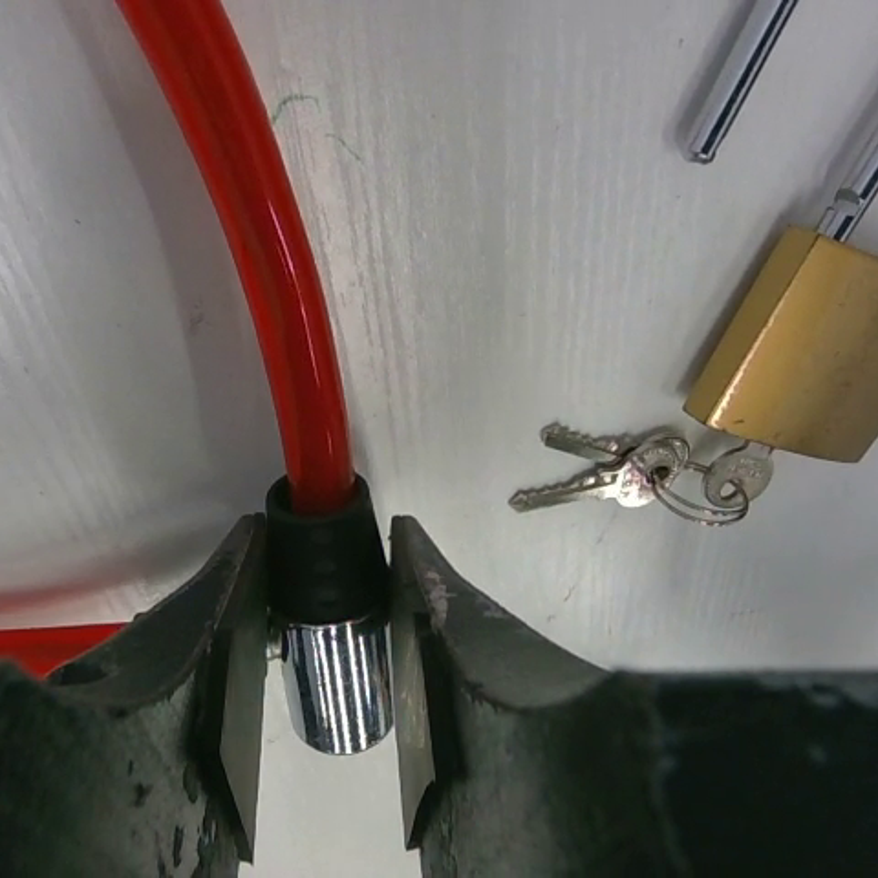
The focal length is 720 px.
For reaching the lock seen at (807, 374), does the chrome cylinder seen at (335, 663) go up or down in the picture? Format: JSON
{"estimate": "up"}
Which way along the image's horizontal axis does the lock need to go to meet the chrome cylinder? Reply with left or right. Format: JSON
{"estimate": "left"}
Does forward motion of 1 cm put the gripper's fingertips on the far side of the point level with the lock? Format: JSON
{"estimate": false}
